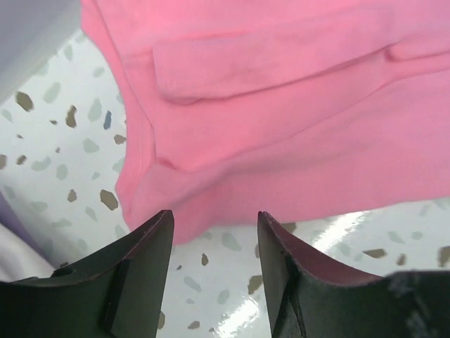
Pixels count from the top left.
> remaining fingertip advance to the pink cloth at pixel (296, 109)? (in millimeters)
~112 millimeters
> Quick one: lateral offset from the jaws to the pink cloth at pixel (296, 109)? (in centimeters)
Right by 6.6 centimeters
